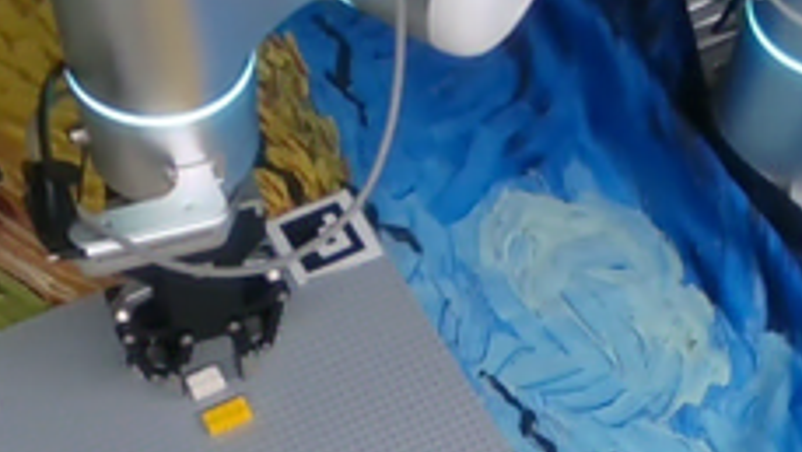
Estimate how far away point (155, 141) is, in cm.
85.1
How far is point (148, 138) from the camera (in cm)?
84.9
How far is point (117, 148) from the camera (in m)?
0.867
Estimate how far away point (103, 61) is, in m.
0.804
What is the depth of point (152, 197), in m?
0.894
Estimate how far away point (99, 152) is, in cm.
88.1
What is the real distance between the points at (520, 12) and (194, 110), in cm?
17.7
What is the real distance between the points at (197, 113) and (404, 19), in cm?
11.8
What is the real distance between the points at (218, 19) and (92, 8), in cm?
6.2
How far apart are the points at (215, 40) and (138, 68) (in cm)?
4.1
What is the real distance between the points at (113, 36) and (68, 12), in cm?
2.6
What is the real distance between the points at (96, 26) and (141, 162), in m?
0.099
